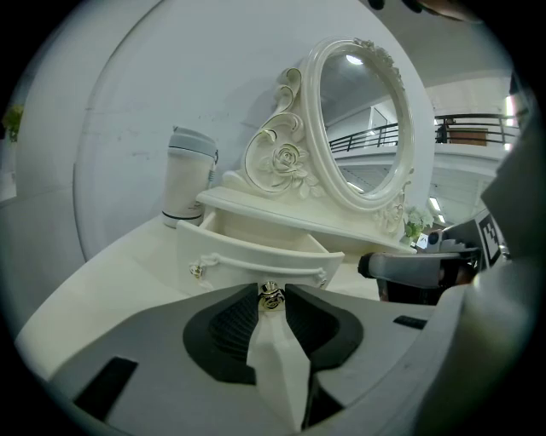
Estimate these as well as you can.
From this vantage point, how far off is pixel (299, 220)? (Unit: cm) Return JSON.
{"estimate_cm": 17.3}
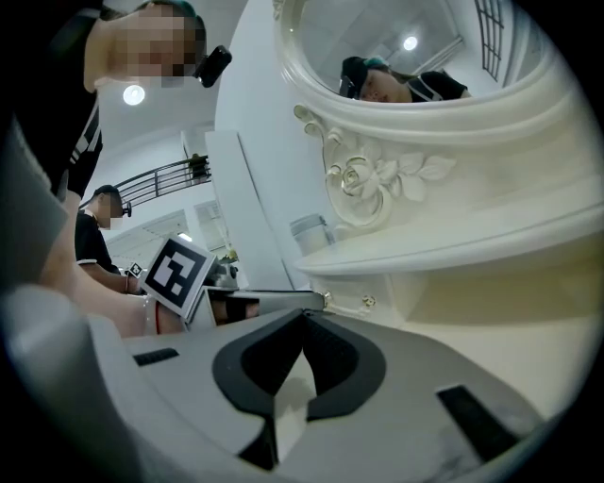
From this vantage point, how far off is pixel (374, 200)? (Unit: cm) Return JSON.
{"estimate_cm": 21.4}
